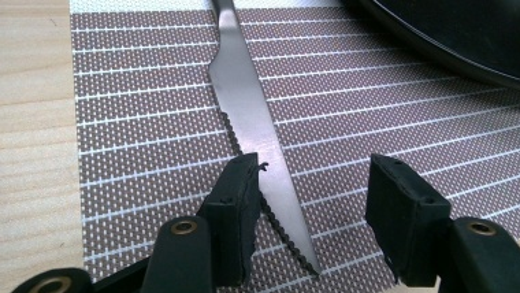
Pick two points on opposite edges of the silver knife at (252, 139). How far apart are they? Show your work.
Actual size ~ 1.6 cm
Endpoints: (239, 144), (275, 133)
Size in pixels = sqrt((275 - 239)**2 + (144 - 133)**2) = 38 px
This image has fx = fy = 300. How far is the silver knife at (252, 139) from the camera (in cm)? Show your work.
Distance from the camera = focal length * actual size / size in pixels = 300 * 1.6 / 38 = 12.6 cm
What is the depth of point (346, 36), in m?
0.165
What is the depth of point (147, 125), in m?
0.116
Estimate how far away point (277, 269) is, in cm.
10.1
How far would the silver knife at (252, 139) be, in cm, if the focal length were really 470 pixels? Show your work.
Distance from the camera = focal length * actual size / size in pixels = 470 * 1.6 / 38 = 19.8 cm
